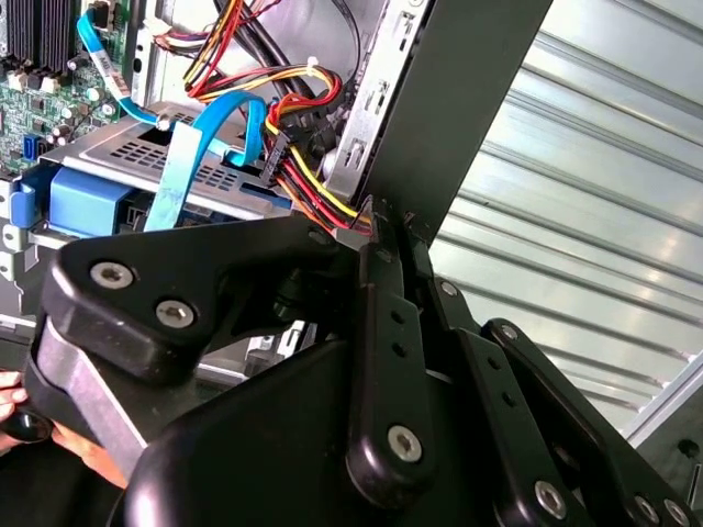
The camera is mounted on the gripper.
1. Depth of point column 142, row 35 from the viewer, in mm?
About 288 mm.
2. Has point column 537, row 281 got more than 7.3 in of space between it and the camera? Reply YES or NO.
YES
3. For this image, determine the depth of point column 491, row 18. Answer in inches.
Depth: 5.5 in.
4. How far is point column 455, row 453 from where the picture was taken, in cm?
Approximately 7.7 cm.
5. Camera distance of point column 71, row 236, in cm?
Somewhere near 19.9 cm.
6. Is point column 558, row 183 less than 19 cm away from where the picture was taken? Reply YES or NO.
NO
